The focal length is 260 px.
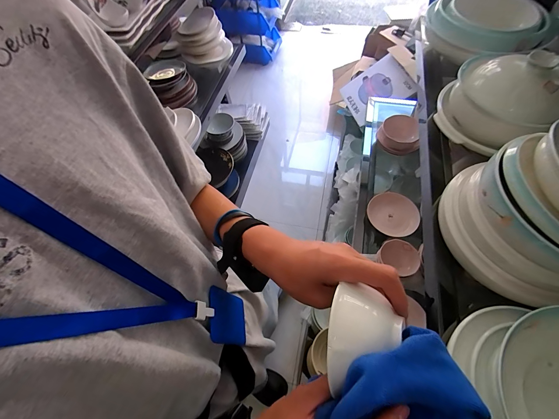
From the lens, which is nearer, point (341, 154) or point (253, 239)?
point (253, 239)

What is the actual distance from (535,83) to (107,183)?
77.1 centimetres

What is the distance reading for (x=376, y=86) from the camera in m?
1.415

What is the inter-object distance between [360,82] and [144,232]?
1.555m

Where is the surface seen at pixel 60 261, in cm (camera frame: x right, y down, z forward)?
(-15.1, 3.6, 18.2)

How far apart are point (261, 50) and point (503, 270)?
8.534 ft

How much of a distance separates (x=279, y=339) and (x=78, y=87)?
126.2 cm

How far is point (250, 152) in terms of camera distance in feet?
6.256

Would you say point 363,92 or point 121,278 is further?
point 363,92

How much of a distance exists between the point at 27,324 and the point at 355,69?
211.2 centimetres

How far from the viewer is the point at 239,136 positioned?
5.524 feet

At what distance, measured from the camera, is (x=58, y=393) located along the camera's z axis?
175mm

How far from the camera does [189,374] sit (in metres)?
0.266

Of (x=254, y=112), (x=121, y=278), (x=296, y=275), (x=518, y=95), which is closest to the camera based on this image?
(x=121, y=278)

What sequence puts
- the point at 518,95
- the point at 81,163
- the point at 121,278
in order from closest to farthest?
the point at 81,163
the point at 121,278
the point at 518,95

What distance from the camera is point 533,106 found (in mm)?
544

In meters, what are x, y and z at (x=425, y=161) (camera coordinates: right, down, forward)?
(0.344, -0.114, 0.623)

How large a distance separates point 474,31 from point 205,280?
90.9 centimetres

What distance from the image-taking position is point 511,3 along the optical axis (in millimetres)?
790

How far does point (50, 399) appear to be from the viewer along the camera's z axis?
17.2 centimetres

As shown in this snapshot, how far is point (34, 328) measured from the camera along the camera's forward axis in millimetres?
162

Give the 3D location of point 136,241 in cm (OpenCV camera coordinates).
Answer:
(-12.7, 2.8, 23.3)

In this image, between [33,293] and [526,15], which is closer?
[33,293]
